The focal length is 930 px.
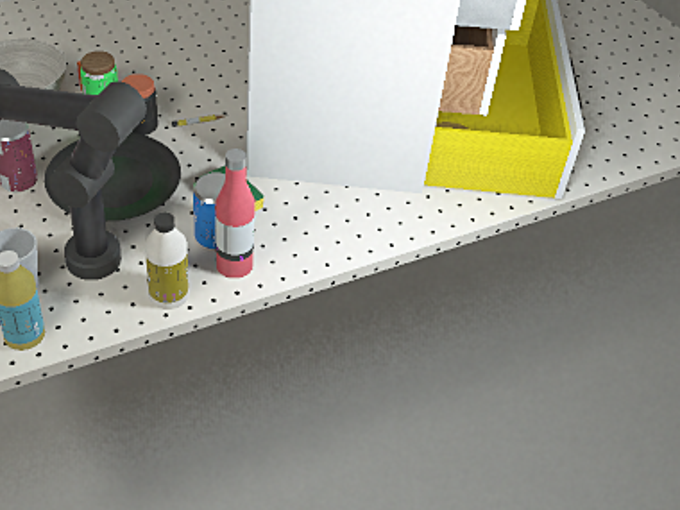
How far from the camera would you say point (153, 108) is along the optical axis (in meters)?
1.681

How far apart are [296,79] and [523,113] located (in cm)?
53.5

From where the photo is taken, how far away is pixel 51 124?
1.279 metres

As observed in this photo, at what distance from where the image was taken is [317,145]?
5.256ft

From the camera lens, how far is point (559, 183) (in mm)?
1651

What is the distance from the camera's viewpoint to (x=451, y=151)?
1613 mm

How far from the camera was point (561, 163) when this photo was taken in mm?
1620

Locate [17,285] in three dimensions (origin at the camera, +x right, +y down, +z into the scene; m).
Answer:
(-0.449, 0.043, 1.265)

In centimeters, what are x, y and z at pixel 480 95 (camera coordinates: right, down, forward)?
(22.4, -25.7, 152.8)

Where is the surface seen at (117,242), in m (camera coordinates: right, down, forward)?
(-0.357, -0.020, 1.470)

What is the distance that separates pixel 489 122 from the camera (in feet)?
5.934

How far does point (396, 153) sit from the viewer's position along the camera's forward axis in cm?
160.4

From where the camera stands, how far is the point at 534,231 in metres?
2.883
